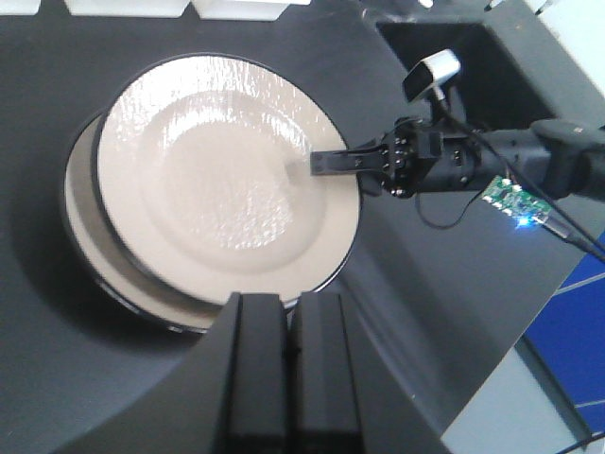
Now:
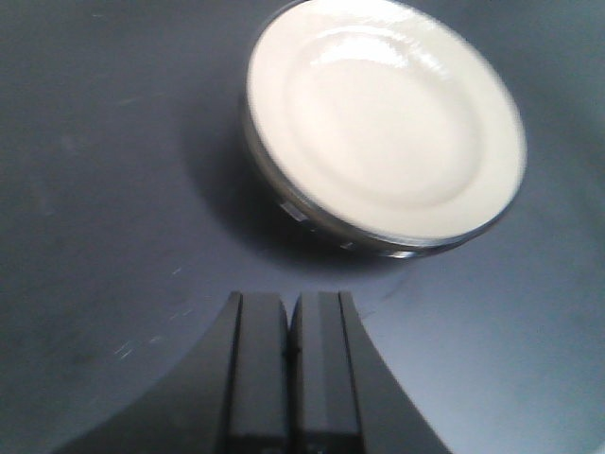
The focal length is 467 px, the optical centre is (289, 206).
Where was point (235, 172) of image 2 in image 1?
[52, 250]
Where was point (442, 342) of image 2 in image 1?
hidden
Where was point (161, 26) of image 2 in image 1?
out of view
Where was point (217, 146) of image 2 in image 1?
[33, 220]
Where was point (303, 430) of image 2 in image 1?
on the gripper
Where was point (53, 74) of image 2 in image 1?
out of view
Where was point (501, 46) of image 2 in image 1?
hidden
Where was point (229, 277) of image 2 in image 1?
[37, 370]
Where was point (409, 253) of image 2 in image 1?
hidden
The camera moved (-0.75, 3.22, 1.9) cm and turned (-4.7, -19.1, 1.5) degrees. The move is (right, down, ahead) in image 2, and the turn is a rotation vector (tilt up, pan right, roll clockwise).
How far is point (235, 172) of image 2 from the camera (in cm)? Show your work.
In image 1: (52, 250)
Lens distortion: small
With the camera's turn undone = (52, 250) rotated by (4.7, 19.1, -1.5) degrees = (226, 212)
Disparity in y = 212 - 172 = 40 px
Pixels from centre = 212 - 206 = 6 px
Depth = (focal length * move down - pixels from centre * move ahead) / disparity = (467 * 3.22 - 6 * 1.9) / 40 = (1503.74 - 11.4) / 40 = 1492.34 / 40 = 37.3 cm
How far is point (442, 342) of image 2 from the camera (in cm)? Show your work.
In image 1: hidden, so can't triangulate
Estimated depth ~ 35.3 cm
